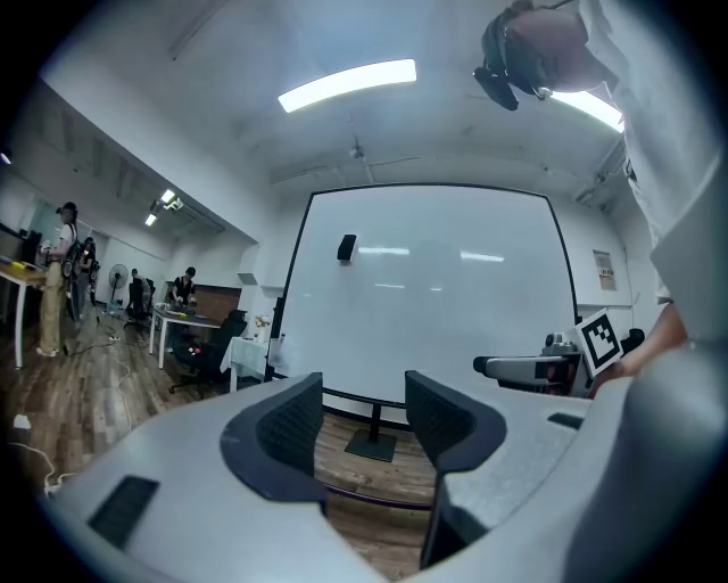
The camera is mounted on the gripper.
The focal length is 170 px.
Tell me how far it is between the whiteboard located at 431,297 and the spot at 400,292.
About 110 millimeters
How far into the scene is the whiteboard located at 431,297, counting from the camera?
About 578 millimeters
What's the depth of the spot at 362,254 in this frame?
About 673 millimeters
